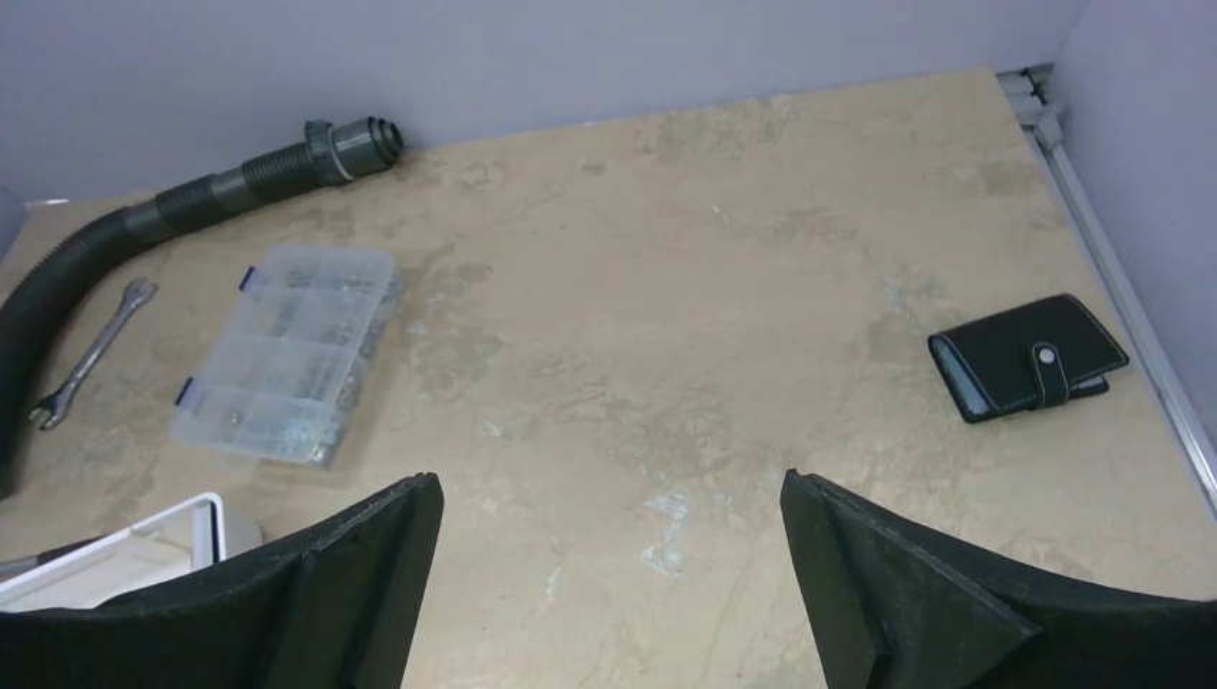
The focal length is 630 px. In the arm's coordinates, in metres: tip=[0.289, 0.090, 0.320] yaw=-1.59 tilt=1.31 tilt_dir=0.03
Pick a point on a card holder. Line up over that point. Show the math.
Card holder: at (1025, 359)
Where the gripper would land: (700, 609)
Offset right in the image ~ 0.244 m
Offset up in the image ~ 0.158 m
Image right, in the arm's axes = (cos(yaw), sin(yaw)) = (cos(-1.59), sin(-1.59)) = (-0.019, -1.000)
Image up, in the arm's axes = (-sin(yaw), cos(yaw)) = (1.000, -0.019)
Move = offset right * image right + offset up * image up = 0.244 * (-0.019, -1.000) + 0.158 * (1.000, -0.019) = (0.153, -0.247) m
Target = tip + move = (0.289, 0.090) + (0.153, -0.247) = (0.442, -0.157) m
Distance to move = sqrt(0.153**2 + (-0.247)**2) = 0.291 m
Lined up before moving (within 0.02 m)? 0.291 >= 0.02, so no
